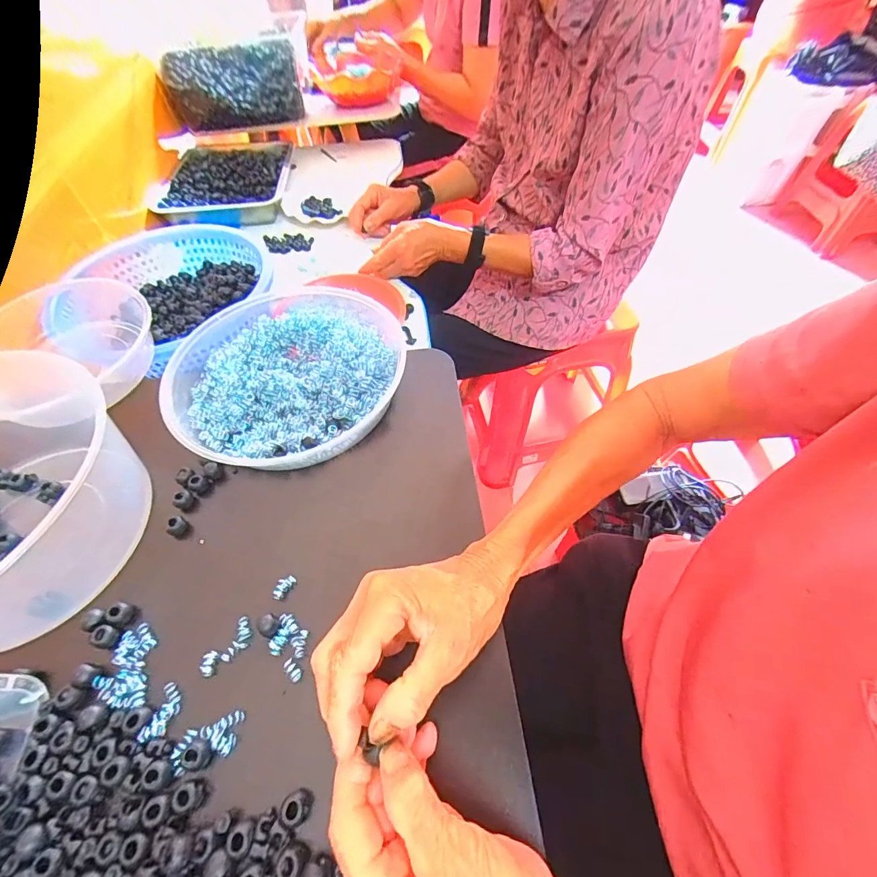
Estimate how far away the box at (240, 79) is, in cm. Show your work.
Opposite edges: (164, 93), (298, 76)
Actual span: about 29.8 cm
Span in the image = sqrt((298 - 164)^2 + (93 - 76)^2) = 135 px
Focal length: about 410 px
Distance = focal length * actual span / span in the image = 410 * 29.8 / 135 = 90.5 cm
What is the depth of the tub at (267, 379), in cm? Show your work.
Opposite edges: (160, 379), (401, 379)
Actual span: about 24.4 cm
Span in the image = 401 - 160 = 241 px
Distance = focal length * actual span / span in the image = 410 * 24.4 / 241 = 41.5 cm
